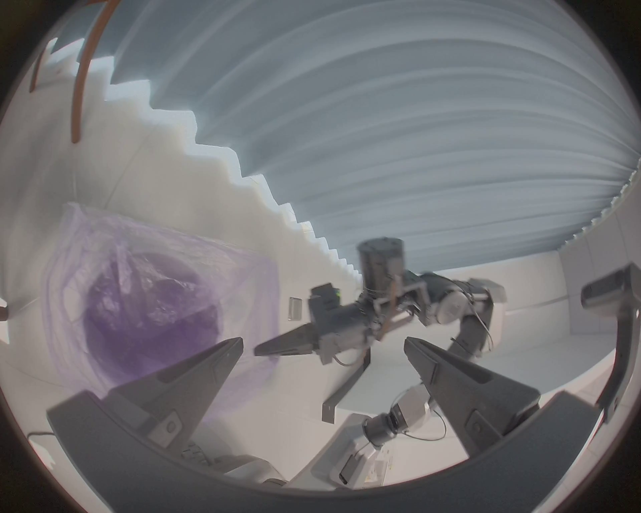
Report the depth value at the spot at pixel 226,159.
Depth: 56.2 cm.
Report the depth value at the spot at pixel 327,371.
Depth: 104.9 cm.
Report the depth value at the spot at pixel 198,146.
Depth: 45.0 cm.
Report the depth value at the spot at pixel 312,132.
Depth: 46.2 cm.
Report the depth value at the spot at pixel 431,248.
Depth: 116.6 cm.
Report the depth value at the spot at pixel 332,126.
Depth: 43.9 cm.
